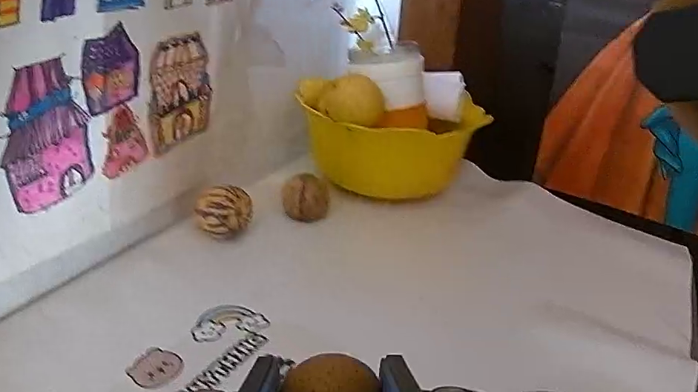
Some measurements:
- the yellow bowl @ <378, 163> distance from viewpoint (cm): 54.7
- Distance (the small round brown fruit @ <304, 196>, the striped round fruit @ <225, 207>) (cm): 8.6
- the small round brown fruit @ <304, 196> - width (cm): 4.7
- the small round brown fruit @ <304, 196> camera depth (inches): 21.2
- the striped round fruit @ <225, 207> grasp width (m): 0.053
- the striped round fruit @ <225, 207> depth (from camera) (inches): 19.2
